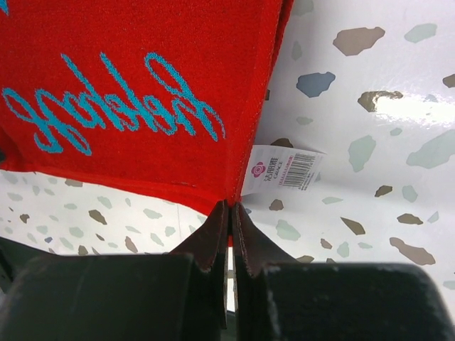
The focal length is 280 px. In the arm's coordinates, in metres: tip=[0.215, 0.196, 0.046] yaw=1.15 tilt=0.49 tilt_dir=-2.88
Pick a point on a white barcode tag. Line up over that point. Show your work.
White barcode tag: pixel (275, 168)
Where the gripper would land: (244, 185)
Offset right in the picture: about 0.017 m
Offset up in the picture: about 0.010 m
Picture right, in the arm's axes = (cos(yaw), sin(yaw)) = (cos(1.15), sin(1.15)) = (0.408, 0.913)
Picture up, in the arm's axes = (-sin(yaw), cos(yaw)) = (-0.913, 0.408)
Move = offset right * picture right + offset up * picture up = 0.017 * (0.408, 0.913) + 0.010 * (-0.913, 0.408) = (-0.002, 0.020) m
Goal = tip + move = (0.215, 0.196) + (-0.002, 0.020) = (0.213, 0.216) m
Distance to move = sqrt((-0.002)^2 + 0.020^2) = 0.02010 m
Lined up to begin with (within 0.02 m)? 0.02010 >= 0.02, so no
